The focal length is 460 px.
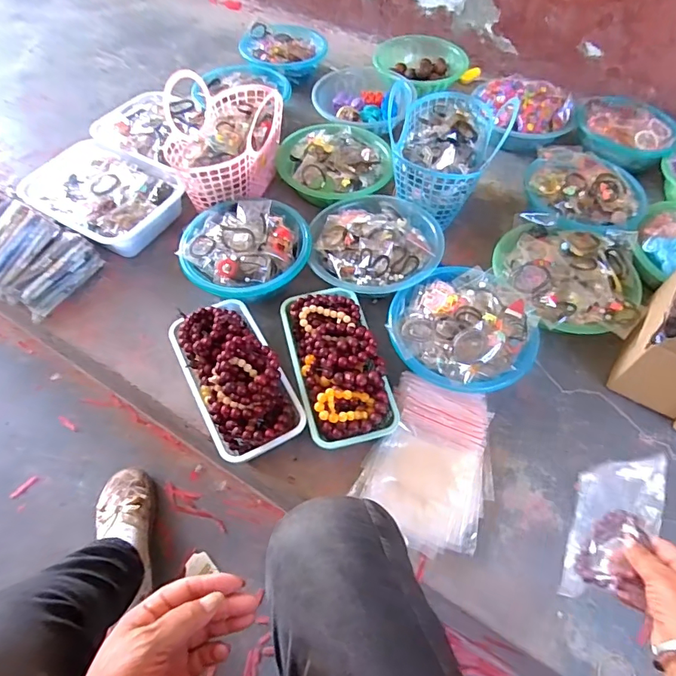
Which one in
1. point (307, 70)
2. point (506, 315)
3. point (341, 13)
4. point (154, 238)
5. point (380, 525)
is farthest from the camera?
point (341, 13)

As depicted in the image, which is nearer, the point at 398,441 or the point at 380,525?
the point at 380,525

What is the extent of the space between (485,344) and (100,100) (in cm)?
108.4

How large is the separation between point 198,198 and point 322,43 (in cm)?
67.6

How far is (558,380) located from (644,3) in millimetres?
901

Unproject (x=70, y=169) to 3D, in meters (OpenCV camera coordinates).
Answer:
(-0.514, -0.323, 0.880)

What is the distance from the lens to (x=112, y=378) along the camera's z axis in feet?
2.496

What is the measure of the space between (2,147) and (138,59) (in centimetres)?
48.7

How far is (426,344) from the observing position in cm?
70.6

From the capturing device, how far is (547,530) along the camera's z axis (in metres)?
0.623

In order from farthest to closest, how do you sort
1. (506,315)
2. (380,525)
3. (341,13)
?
(341,13)
(506,315)
(380,525)

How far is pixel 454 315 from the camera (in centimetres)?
69.2

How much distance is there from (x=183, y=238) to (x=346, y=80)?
25.71 inches

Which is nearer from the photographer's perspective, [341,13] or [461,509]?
[461,509]

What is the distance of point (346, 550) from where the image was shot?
388 mm

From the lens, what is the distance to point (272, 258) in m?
0.768

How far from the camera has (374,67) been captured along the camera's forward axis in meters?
1.132

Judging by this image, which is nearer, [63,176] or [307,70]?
[63,176]

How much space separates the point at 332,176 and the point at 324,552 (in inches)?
28.40

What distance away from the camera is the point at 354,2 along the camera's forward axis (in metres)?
1.295

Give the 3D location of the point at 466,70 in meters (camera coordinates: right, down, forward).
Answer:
(0.337, -0.705, 1.204)

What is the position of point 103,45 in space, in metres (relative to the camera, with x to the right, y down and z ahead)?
(-0.681, -0.851, 1.328)

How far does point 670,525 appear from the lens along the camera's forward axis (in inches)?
25.15
